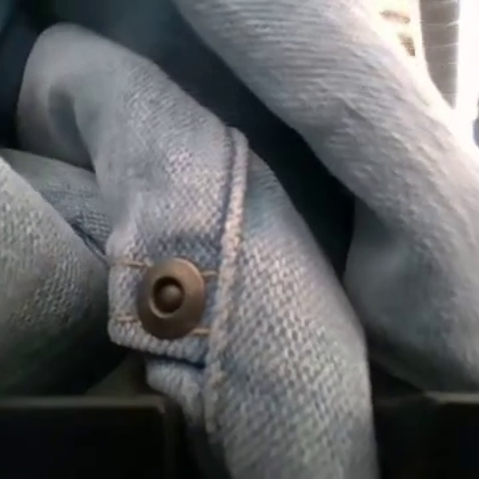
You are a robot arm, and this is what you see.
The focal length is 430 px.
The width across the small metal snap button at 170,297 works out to 1 cm.
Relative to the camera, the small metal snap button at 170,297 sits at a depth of 6 cm.
